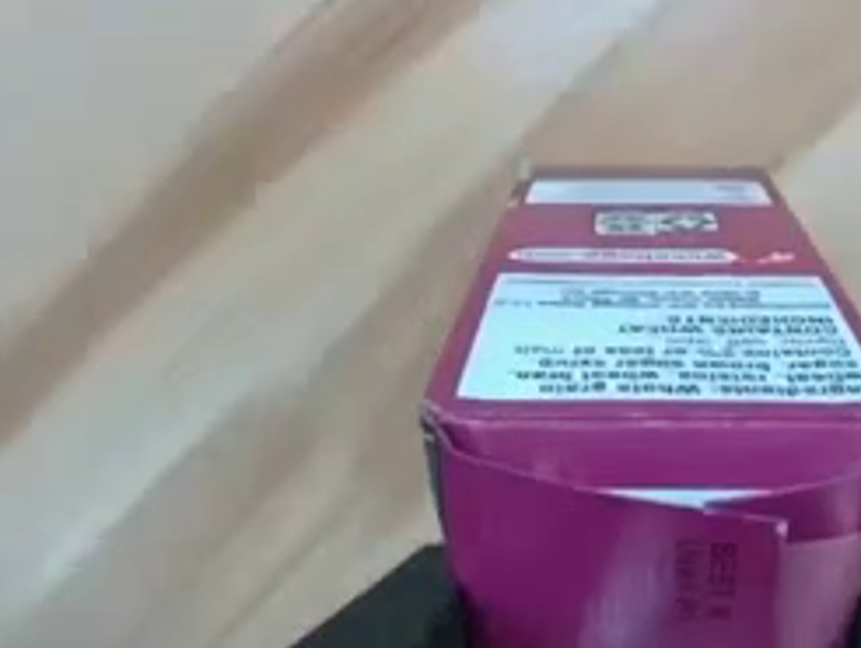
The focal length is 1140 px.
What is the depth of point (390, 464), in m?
0.241
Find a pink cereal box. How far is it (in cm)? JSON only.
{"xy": [659, 579], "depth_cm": 8.9}
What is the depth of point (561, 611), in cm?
9.1
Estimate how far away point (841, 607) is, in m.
0.092
